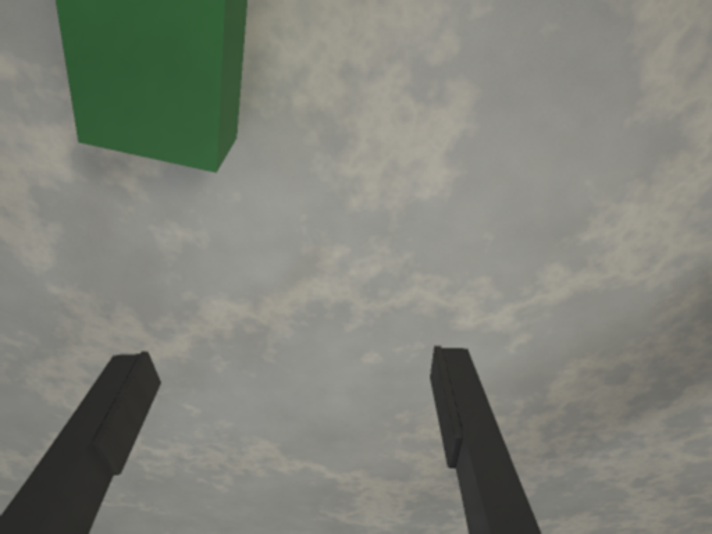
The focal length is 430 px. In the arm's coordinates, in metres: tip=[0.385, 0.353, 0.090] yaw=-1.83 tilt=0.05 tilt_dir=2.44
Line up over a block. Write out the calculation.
Block: at (156, 75)
Spot straight below the gripper: (323, 169)
Error right in the image ≈ -0.053 m
Error up in the image ≈ 0.054 m
Image right, in the arm's axes = (cos(yaw), sin(yaw)) = (cos(-1.83), sin(-1.83)) = (-0.256, -0.967)
Image up, in the arm's axes = (-sin(yaw), cos(yaw)) = (0.967, -0.256)
Move = error right × image right + error up × image up = -0.053 × (-0.256, -0.967) + 0.054 × (0.967, -0.256) = (0.066, 0.037) m
New position = tip + move = (0.385, 0.353) + (0.066, 0.037) = (0.451, 0.390) m
Length of the move = √(0.066² + 0.037²) = 0.076 m
Lined up before moving (within 0.02 m)? 0.076 ≥ 0.02, so no
